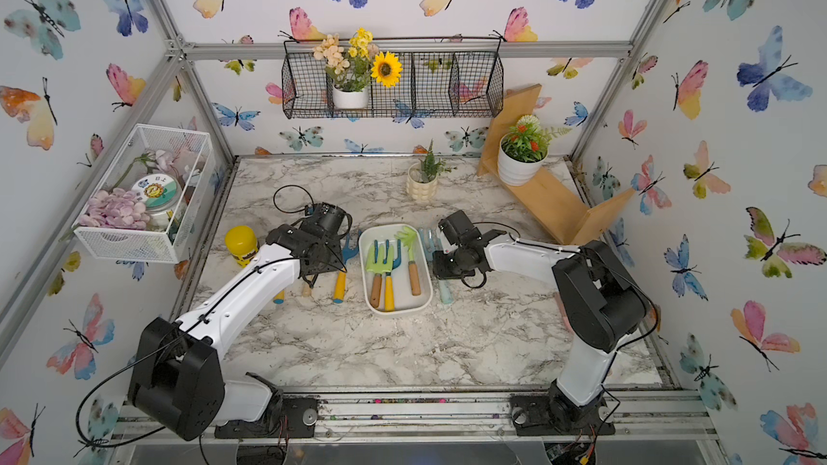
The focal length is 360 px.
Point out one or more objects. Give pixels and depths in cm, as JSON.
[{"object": "white pot red green plant", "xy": [521, 155], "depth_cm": 96.7}, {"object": "wooden stand", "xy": [552, 201], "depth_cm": 103.3}, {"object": "small woven pot plant", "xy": [422, 177], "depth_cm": 104.4}]
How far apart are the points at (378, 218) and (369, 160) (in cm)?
24.6
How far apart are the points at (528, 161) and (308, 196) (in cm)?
64.6
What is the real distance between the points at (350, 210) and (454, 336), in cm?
46.1
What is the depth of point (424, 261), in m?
0.917
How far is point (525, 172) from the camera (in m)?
1.012
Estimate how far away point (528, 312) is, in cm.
90.1
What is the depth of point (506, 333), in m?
0.866
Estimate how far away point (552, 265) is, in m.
0.540
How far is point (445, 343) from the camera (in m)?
0.855
